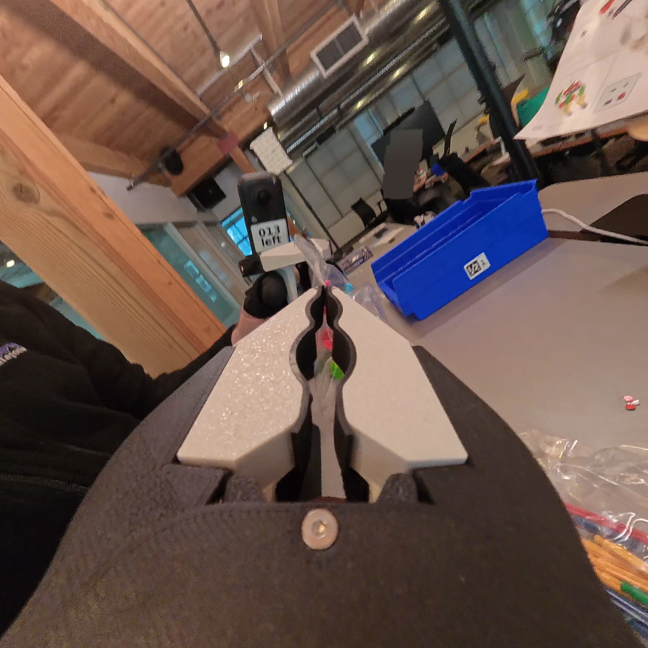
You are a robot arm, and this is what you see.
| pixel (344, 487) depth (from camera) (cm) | 37 |
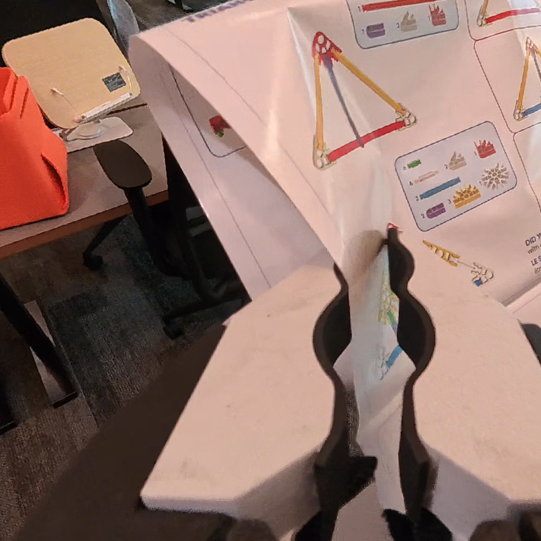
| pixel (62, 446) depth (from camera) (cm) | 163 |
